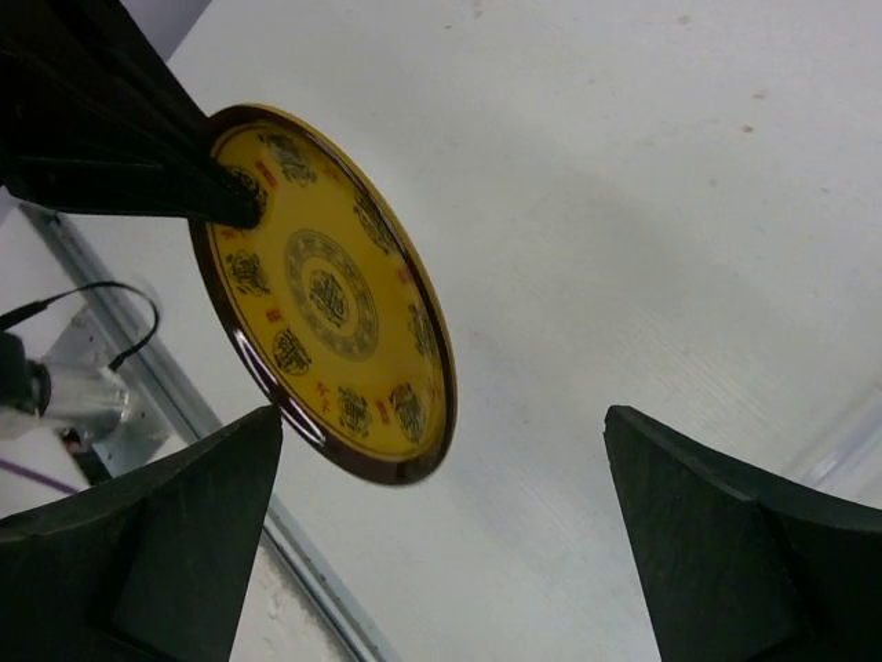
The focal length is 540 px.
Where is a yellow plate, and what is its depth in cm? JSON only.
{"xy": [323, 297], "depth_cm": 23.1}
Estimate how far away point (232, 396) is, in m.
0.529
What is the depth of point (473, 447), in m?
0.439
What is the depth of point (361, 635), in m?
0.449
